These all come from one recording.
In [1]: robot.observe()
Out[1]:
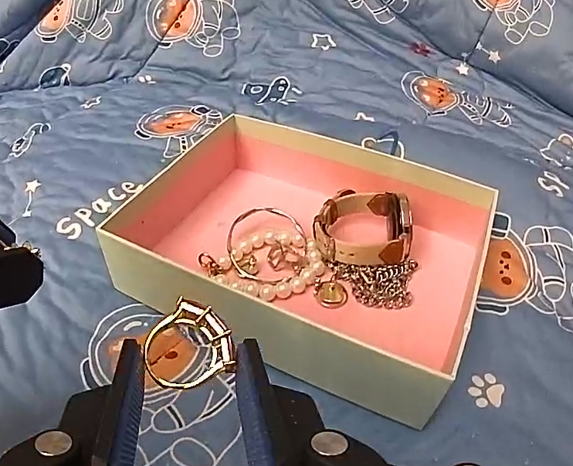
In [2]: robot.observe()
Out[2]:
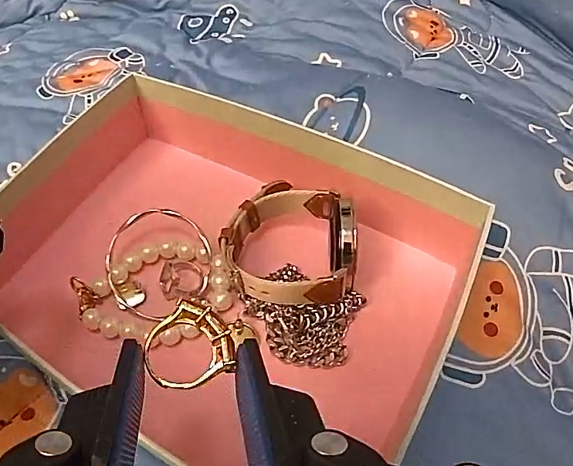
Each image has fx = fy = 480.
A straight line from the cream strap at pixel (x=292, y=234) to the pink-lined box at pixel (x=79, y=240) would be eleven centimetres long.
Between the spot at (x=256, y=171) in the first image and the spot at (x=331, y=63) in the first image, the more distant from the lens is the spot at (x=331, y=63) in the first image.
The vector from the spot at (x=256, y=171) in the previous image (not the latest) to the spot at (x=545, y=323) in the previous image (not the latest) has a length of twenty-four centimetres.
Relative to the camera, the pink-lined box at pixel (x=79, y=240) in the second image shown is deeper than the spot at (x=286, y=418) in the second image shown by fourteen centimetres.
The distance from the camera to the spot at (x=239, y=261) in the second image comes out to twenty-three centimetres.
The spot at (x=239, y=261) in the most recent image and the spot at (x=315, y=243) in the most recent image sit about four centimetres from each other.
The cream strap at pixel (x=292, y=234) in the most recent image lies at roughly twenty-four centimetres from the camera.
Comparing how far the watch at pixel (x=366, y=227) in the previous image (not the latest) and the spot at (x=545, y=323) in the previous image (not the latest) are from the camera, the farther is the watch at pixel (x=366, y=227) in the previous image (not the latest).
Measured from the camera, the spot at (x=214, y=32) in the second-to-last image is forty-nine centimetres away.
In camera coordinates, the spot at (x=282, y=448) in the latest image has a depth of eight centimetres.
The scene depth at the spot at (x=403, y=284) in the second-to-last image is twenty-nine centimetres.
